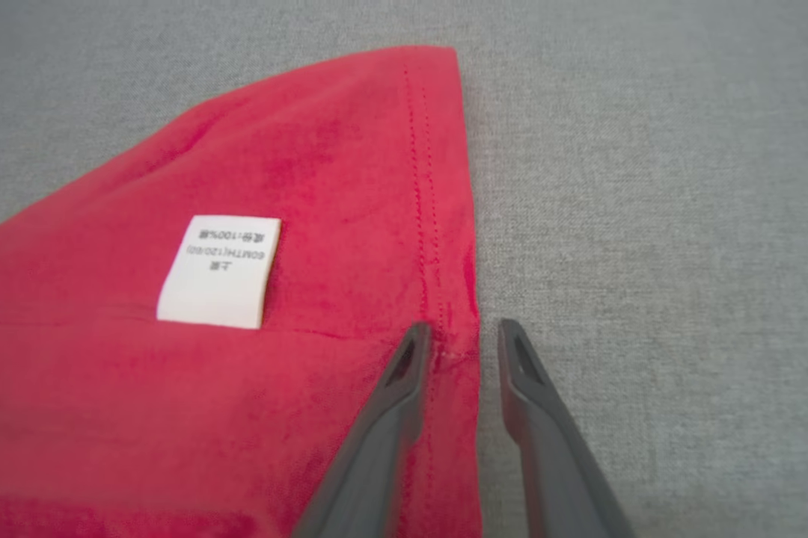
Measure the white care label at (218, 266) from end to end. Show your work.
Physical size ≈ 3.2 cm
Edge pixels: (210, 324), (226, 215)
Apparent size = √((226 − 210)² + (324 − 215)²) = 110 px
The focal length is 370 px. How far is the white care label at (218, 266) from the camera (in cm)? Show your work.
Depth = focal length × physical size ÷ apparent size = 370 × 3.2 ÷ 110 = 10.8 cm
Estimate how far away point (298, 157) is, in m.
0.11
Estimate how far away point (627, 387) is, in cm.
10.1
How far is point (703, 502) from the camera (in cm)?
9.3
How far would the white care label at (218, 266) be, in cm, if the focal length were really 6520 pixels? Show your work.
Depth = focal length × physical size ÷ apparent size = 6520 × 3.2 ÷ 110 = 189.7 cm
